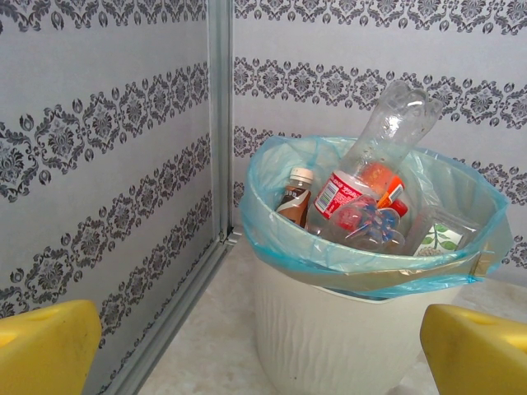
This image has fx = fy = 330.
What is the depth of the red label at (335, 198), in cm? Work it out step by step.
True size ≈ 4.4 cm
Endpoints: (324, 215), (347, 183)
Size in pixels = √((347 - 324)² + (215 - 183)²) = 39 px
Depth = focal length × true size / size in pixels = 330 × 4.4 / 39 = 37.2 cm
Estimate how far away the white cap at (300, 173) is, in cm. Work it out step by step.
True size ≈ 3.1 cm
Endpoints: (291, 172), (313, 176)
Size in pixels = √((313 - 291)² + (176 - 172)²) = 22 px
Depth = focal length × true size / size in pixels = 330 × 3.1 / 22 = 46.5 cm
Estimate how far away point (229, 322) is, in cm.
54.5
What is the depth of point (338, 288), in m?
0.276
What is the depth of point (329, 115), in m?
0.610
